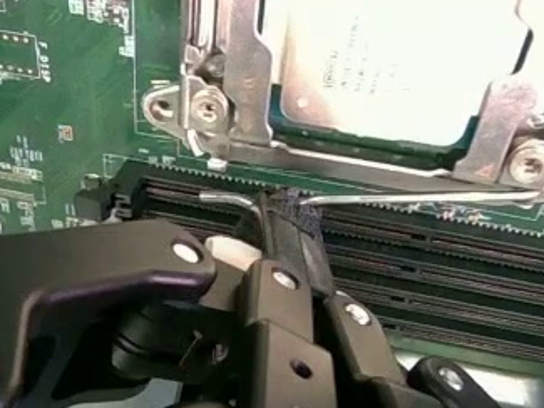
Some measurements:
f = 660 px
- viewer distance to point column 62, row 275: 3.6 in
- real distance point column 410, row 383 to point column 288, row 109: 2.4 in
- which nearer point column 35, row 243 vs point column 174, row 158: point column 35, row 243
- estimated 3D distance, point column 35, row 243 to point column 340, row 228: 3.4 in
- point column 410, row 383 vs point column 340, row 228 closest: point column 410, row 383
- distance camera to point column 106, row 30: 5.8 in
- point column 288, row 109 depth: 5.6 in
